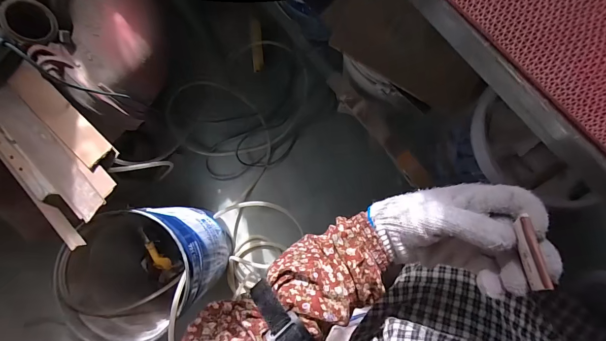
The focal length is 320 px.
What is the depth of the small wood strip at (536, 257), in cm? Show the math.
Edge pixels: (517, 216), (543, 290)
Real size ≈ 5.7 cm
Size in the image = √((543 - 517)² + (290 - 216)²) = 78 px
Distance = focal length · real size / size in the image = 320 · 5.7 / 78 = 23.4 cm
